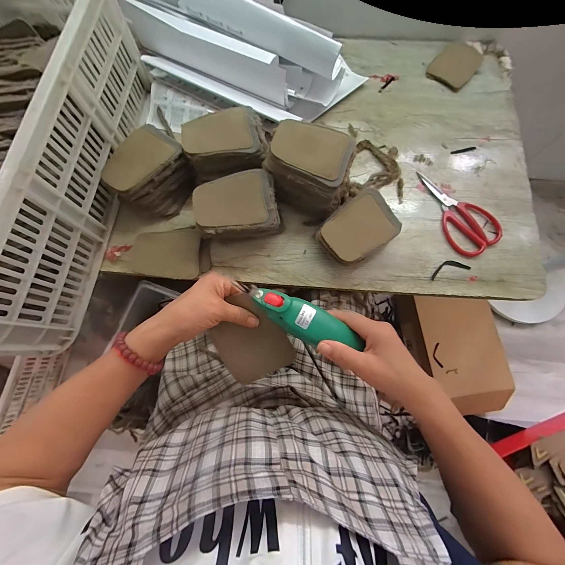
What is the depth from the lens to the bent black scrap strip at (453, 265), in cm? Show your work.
Edge pixels: (430, 279), (470, 267)
True size across the view ≈ 7.6 cm
Apparent size = √((470 - 430)² + (279 - 267)²) = 42 px
Focal length ≈ 270 px
Distance from the camera = focal length × true size / apparent size = 270 × 7.6 / 42 = 48.9 cm
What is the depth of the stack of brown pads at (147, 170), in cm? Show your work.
Edge pixels: (115, 149), (188, 197)
True size across the view ≈ 15.8 cm
Apparent size = √((188 - 115)² + (197 - 149)²) = 87 px
Distance from the camera = focal length × true size / apparent size = 270 × 15.8 / 87 = 49.0 cm
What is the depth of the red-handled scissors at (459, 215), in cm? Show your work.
Edge pixels: (418, 178), (501, 225)
True size across the view ≈ 18.0 cm
Apparent size = √((501 - 418)² + (225 - 178)²) = 95 px
Distance from the camera = focal length × true size / apparent size = 270 × 18.0 / 95 = 51.2 cm
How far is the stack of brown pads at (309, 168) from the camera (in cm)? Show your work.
Edge pixels: (324, 125), (297, 209)
True size across the view ≈ 15.1 cm
Apparent size = √((324 - 297)² + (209 - 125)²) = 88 px
Distance from the camera = focal length × true size / apparent size = 270 × 15.1 / 88 = 46.3 cm
